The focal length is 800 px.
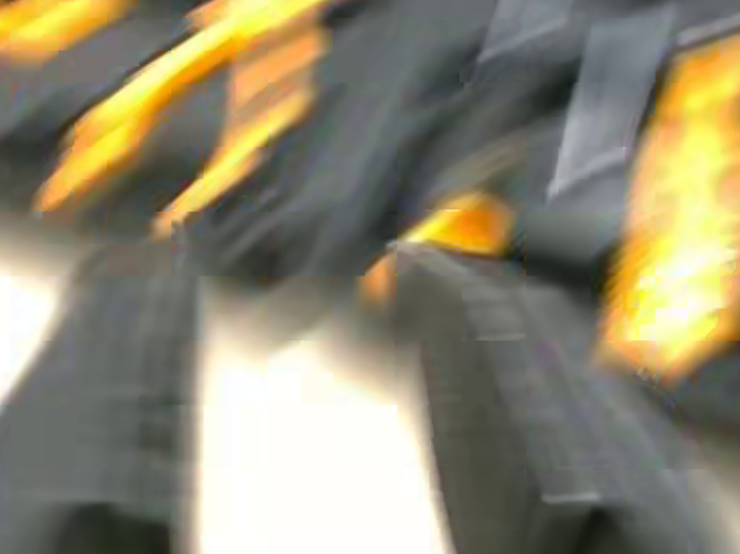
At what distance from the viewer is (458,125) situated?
20.9 centimetres

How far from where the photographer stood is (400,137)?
0.203 meters

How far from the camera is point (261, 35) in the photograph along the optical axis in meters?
0.236

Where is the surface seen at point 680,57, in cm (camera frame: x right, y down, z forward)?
(7.9, -5.7, 21.7)

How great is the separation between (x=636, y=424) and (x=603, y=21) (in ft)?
0.618

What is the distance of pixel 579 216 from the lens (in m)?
0.183

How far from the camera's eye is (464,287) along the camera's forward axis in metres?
0.077

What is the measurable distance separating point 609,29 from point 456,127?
2.17 inches

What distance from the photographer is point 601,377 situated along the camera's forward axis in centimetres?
6.8

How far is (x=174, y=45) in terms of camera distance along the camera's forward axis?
23.7 cm

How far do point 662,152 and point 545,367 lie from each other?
142mm

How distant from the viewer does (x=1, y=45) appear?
0.242 metres

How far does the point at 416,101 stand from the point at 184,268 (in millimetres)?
144

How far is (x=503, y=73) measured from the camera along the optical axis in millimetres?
216

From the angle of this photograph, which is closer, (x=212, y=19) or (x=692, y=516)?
(x=692, y=516)

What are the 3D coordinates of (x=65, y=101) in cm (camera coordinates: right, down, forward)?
(-8.9, -5.2, 22.4)

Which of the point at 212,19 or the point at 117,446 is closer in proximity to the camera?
the point at 117,446

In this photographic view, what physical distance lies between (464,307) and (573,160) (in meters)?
0.132

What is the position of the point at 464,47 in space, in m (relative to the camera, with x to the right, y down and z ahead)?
(0.025, -0.063, 0.223)
